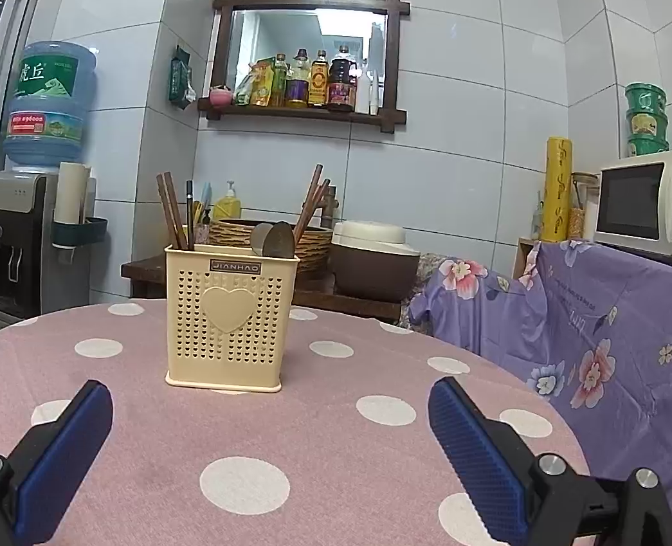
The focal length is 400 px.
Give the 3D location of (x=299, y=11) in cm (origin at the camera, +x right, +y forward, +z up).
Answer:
(-10.3, 133.4, 104.5)

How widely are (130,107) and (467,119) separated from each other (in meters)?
1.19

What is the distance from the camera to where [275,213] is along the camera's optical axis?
4.797ft

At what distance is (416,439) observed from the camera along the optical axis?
373 mm

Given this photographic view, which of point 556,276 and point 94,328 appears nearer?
point 94,328

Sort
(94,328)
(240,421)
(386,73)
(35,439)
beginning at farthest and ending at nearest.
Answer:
1. (386,73)
2. (94,328)
3. (240,421)
4. (35,439)

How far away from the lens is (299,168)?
143.3 centimetres

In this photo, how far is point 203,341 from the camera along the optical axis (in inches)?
16.13

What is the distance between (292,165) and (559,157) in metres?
0.97

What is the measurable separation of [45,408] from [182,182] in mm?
1217

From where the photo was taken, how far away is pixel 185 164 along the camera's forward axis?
4.520 ft

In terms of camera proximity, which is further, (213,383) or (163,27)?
(163,27)

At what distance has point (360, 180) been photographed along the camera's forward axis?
142.9 cm

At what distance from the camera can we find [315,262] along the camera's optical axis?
114.2 centimetres

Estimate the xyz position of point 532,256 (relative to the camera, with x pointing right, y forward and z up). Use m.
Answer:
(0.659, 1.199, 0.051)

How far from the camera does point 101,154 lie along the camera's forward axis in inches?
41.47

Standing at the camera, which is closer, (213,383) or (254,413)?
(254,413)

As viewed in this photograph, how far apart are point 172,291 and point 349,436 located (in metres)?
0.24

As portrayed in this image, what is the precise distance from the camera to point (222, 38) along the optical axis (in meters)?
1.34

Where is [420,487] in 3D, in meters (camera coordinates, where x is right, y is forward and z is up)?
(0.078, 0.295, -0.180)

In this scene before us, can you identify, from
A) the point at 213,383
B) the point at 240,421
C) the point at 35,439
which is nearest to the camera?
the point at 35,439

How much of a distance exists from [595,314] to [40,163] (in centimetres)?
154.4

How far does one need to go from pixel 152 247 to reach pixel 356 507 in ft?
3.84
